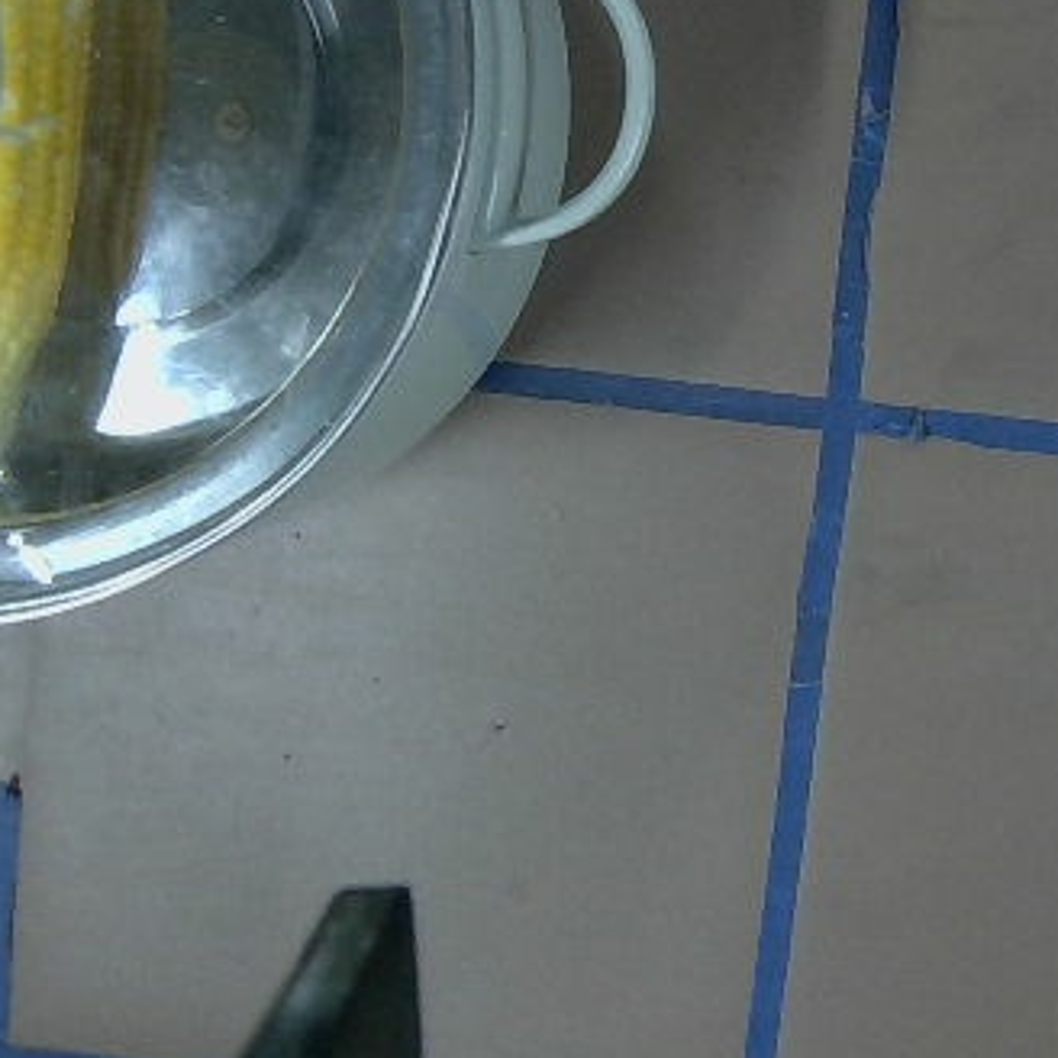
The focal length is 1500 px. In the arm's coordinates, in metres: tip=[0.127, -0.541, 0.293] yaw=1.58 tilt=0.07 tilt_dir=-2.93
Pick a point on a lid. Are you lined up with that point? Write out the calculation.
Lid: at (230, 208)
Going straight down, the gripper lands at: (808, 513)
Error right in the image ≈ -0.157 m
Error up in the image ≈ 0.092 m
Image right, in the arm's axes = (cos(yaw), sin(yaw)) = (cos(1.58), sin(1.58)) = (-0.009, 1.000)
Image up, in the arm's axes = (-sin(yaw), cos(yaw)) = (-1.000, -0.009)
Move = error right * image right + error up * image up = -0.157 * (-0.009, 1.000) + 0.092 * (-1.000, -0.009) = (-0.091, -0.158) m
New position = tip + move = (0.127, -0.541) + (-0.091, -0.158) = (0.036, -0.699) m
Length of the move = sqrt((-0.091)^2 + (-0.158)^2) = 0.182 m
Lined up (within 0.02 m)? 0.182 >= 0.02, so no
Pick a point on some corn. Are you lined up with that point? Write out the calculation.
Corn: at (27, 143)
Going straight down, the gripper lands at: (808, 513)
Error right in the image ≈ -0.191 m
Error up in the image ≈ 0.107 m
Image right, in the arm's axes = (cos(yaw), sin(yaw)) = (cos(1.58), sin(1.58)) = (-0.009, 1.000)
Image up, in the arm's axes = (-sin(yaw), cos(yaw)) = (-1.000, -0.009)
Move = error right * image right + error up * image up = -0.191 * (-0.009, 1.000) + 0.107 * (-1.000, -0.009) = (-0.105, -0.192) m
New position = tip + move = (0.127, -0.541) + (-0.105, -0.192) = (0.022, -0.733) m
Length of the move = sqrt((-0.105)^2 + (-0.192)^2) = 0.219 m
Lined up (within 0.02 m)? 0.219 >= 0.02, so no
